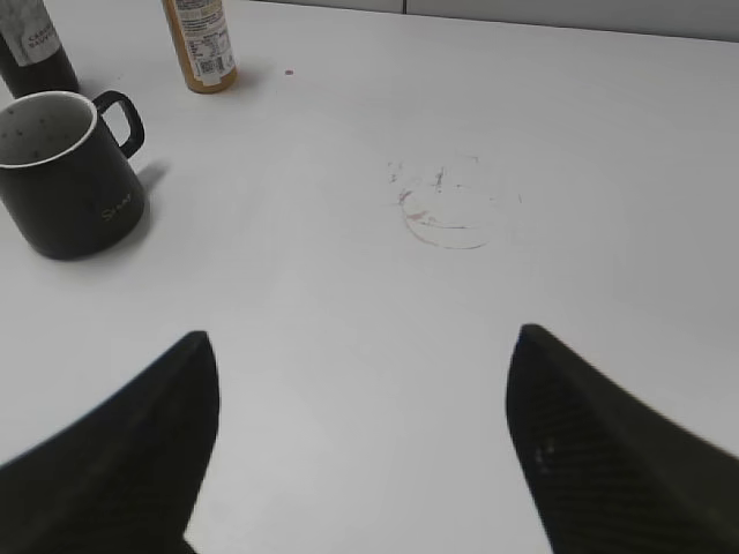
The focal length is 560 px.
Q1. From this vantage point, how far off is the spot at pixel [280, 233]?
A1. Looks like 428 mm.

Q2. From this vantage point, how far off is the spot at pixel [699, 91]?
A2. Looks like 532 mm.

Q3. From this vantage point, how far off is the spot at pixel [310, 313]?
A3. Looks like 382 mm.

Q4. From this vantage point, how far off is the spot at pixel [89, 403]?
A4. Looks like 344 mm.

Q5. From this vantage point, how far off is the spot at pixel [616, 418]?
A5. Looks like 84 mm.

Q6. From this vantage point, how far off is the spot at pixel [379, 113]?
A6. Looks like 522 mm.

